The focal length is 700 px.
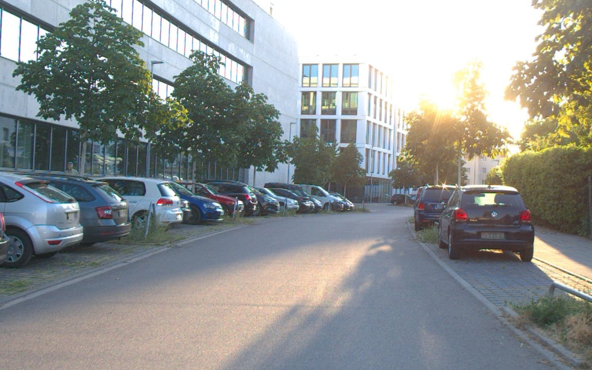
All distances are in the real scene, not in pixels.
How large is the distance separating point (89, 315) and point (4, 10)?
1885 cm

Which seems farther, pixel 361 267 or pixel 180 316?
pixel 361 267

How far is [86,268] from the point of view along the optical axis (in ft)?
38.1

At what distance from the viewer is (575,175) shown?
67.6ft

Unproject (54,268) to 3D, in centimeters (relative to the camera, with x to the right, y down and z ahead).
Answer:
(-400, 131, 1158)

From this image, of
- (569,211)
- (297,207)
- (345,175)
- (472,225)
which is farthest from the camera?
(345,175)

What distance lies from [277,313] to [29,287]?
3.75 meters

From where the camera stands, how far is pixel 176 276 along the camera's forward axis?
10947 mm

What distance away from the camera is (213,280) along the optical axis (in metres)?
10.7

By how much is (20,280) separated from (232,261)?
4176 mm

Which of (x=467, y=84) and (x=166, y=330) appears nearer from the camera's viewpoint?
(x=166, y=330)

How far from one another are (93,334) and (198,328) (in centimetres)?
103

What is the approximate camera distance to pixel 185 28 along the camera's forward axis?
41.7 m

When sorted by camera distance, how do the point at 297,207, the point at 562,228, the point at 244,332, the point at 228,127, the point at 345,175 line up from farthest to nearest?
the point at 345,175
the point at 297,207
the point at 228,127
the point at 562,228
the point at 244,332

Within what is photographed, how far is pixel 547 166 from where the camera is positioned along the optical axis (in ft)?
73.4

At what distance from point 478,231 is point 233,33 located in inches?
1511

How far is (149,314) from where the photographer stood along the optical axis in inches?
310

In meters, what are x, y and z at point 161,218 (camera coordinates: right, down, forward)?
(-3.40, 0.81, 17.63)

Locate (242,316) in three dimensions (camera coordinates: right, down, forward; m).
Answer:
(-0.59, 1.40, 7.77)

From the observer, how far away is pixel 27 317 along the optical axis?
764 cm

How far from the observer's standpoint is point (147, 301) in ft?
29.0

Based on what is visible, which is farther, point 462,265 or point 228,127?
point 228,127

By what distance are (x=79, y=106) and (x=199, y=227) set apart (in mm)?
7059
